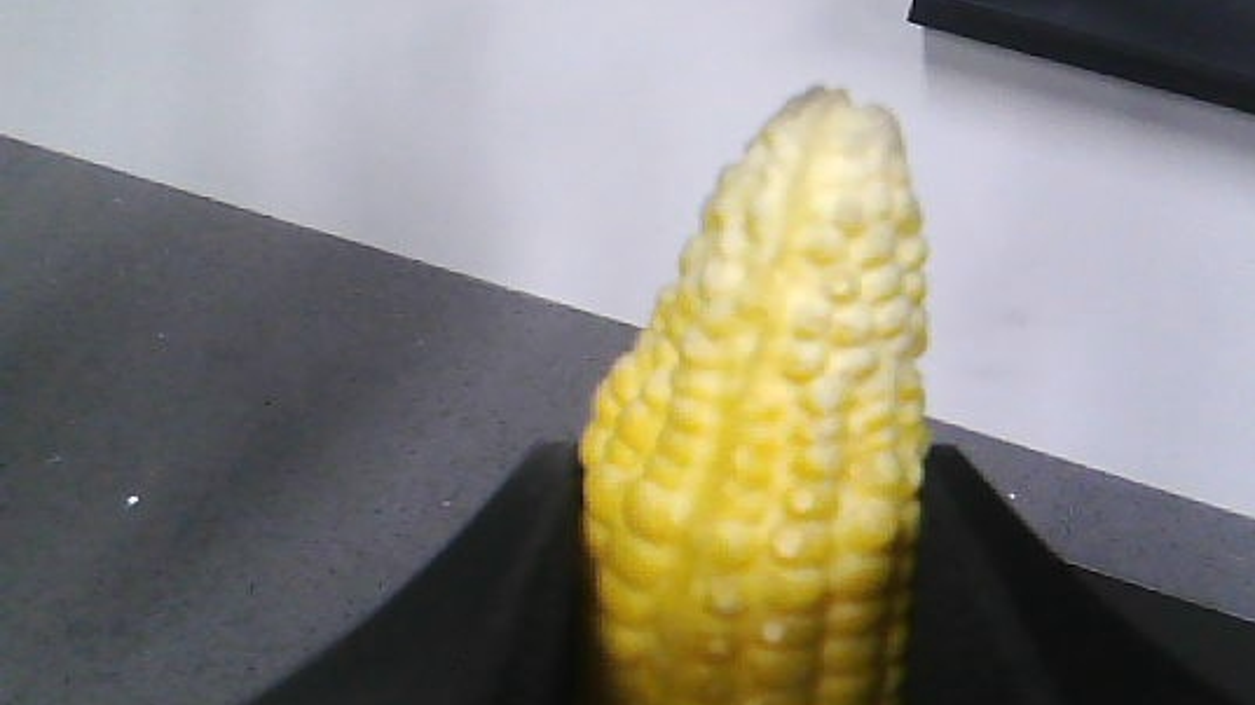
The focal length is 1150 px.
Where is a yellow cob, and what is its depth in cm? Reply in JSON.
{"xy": [757, 434], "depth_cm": 10.5}
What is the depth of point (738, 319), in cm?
10.8
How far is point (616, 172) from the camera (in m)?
0.81
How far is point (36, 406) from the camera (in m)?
0.70
